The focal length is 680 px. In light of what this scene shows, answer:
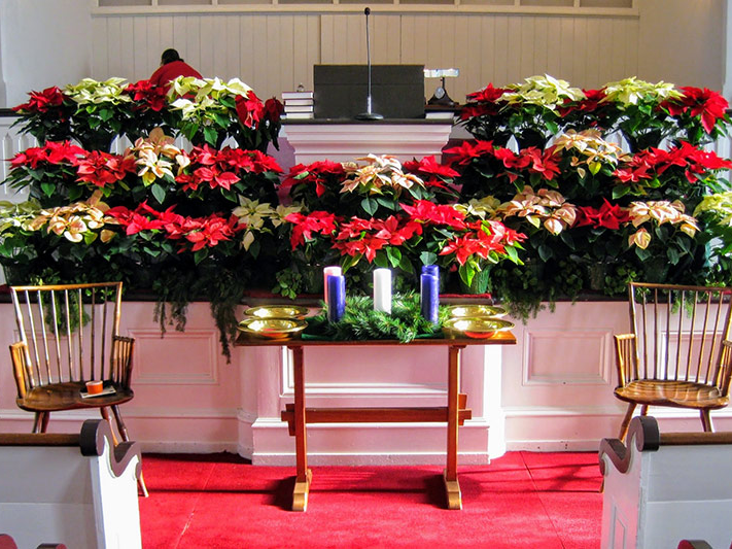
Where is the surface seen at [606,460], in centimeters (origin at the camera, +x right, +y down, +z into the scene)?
(67, 52, 189)

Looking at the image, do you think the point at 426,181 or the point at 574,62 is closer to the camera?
the point at 426,181

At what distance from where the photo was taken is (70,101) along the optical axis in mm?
3244

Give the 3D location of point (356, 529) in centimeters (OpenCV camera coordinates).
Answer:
(-4, 98, 262)

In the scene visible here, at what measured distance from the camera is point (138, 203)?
330 cm

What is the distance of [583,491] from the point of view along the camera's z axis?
9.53ft

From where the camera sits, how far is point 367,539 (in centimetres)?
256

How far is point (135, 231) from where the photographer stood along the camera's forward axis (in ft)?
9.90

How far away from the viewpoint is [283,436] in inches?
125

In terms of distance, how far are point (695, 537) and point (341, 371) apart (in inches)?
72.2

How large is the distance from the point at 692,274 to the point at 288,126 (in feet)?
6.69

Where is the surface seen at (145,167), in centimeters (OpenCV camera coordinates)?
(-97, -47, 305)

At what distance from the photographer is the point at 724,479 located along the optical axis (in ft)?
5.10

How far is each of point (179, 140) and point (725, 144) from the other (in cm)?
386

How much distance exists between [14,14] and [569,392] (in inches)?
223

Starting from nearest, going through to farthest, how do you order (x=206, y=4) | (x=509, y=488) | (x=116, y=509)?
(x=116, y=509)
(x=509, y=488)
(x=206, y=4)

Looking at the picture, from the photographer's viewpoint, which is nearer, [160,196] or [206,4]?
[160,196]

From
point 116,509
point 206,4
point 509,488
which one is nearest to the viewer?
point 116,509

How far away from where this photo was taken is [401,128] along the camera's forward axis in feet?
10.5

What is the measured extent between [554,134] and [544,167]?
0.25 metres

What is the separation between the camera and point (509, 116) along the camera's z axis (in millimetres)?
3222

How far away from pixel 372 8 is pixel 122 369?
545 cm

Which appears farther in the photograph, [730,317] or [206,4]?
[206,4]
